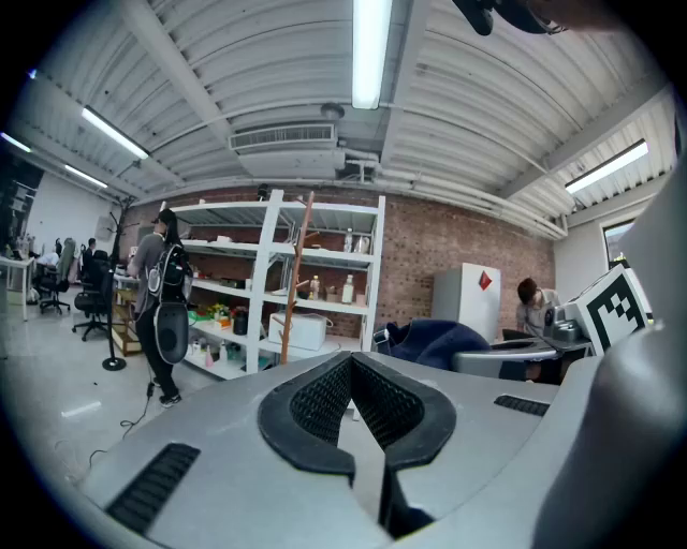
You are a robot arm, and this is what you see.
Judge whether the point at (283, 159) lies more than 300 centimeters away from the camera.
no
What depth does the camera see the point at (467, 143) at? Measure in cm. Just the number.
125.9
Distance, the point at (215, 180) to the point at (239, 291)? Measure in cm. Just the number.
218.7
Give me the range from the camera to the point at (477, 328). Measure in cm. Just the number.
124.1
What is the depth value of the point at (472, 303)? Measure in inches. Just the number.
49.6
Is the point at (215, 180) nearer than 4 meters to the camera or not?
yes
